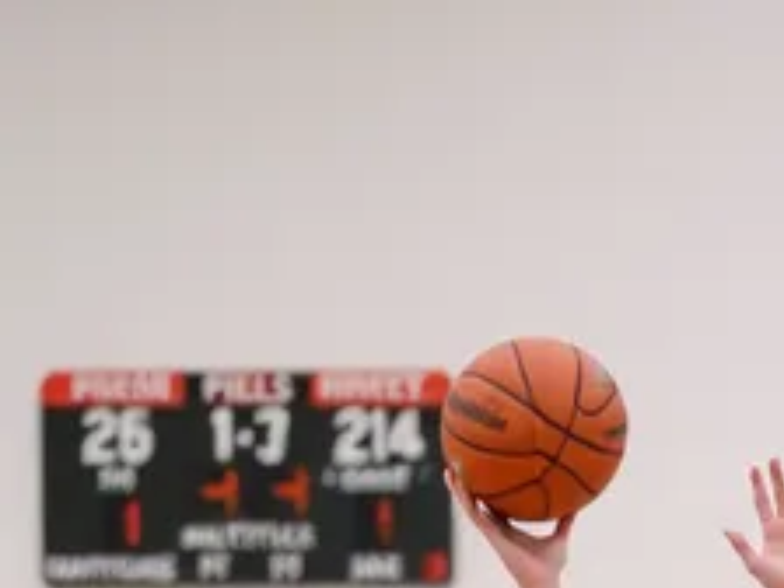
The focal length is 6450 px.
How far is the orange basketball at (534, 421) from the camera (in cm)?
1007.0
